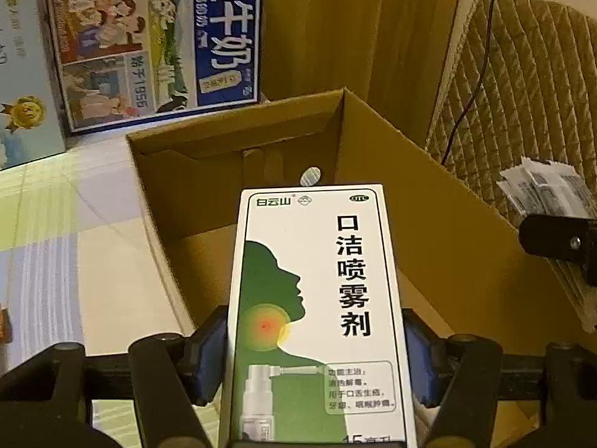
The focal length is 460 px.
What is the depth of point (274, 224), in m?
0.15
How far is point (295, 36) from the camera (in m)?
0.73
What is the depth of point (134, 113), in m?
0.58
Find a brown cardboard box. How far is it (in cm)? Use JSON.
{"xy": [467, 277], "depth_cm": 34.5}
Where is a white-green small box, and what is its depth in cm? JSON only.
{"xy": [316, 366], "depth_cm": 11.9}
